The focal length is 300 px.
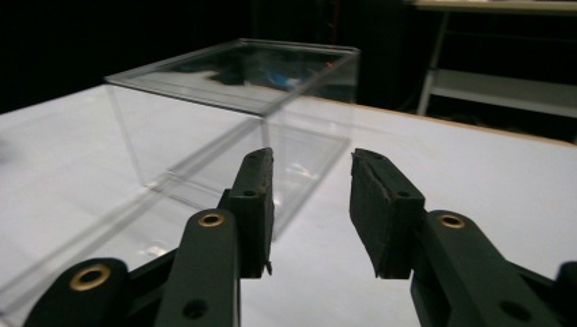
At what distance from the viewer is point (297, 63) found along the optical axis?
1.146 ft

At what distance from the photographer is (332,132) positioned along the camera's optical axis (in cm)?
30.9

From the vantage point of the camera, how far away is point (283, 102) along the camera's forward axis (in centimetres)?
19.6

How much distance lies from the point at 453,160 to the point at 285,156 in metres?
0.220

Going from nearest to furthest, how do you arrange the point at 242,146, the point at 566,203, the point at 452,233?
the point at 452,233, the point at 242,146, the point at 566,203

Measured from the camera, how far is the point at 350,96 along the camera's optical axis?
32.8 cm

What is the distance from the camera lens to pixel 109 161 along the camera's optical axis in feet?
1.150

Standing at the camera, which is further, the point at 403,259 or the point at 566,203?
the point at 566,203

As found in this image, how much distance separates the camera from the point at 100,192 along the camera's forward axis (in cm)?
30.1

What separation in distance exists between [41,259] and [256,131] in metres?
0.203

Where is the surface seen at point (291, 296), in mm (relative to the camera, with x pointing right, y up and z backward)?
(3, -90, -200)

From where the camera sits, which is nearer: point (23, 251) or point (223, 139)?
point (223, 139)

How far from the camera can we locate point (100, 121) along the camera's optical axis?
1.468ft

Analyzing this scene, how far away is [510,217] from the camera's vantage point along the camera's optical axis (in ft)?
0.844

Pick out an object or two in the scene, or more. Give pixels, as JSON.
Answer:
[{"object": "clear box", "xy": [232, 102]}]

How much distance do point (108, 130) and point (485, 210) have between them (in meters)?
0.472

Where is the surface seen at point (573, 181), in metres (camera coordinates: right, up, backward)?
(0.287, -0.019, -0.296)

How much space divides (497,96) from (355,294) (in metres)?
1.510
